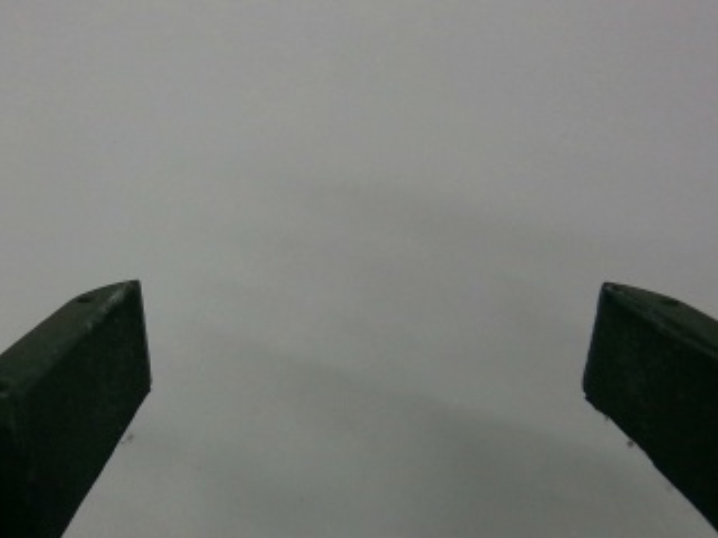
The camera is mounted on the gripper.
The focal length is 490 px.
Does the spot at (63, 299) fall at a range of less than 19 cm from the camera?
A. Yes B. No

A

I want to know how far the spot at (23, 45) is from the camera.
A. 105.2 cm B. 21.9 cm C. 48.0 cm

B

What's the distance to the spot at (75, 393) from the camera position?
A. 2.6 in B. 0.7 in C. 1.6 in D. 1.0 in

A

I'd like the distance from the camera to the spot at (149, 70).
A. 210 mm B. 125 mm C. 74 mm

A

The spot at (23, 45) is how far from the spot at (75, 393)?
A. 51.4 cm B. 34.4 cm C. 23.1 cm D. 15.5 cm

C

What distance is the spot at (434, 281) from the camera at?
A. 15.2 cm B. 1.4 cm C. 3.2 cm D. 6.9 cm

A

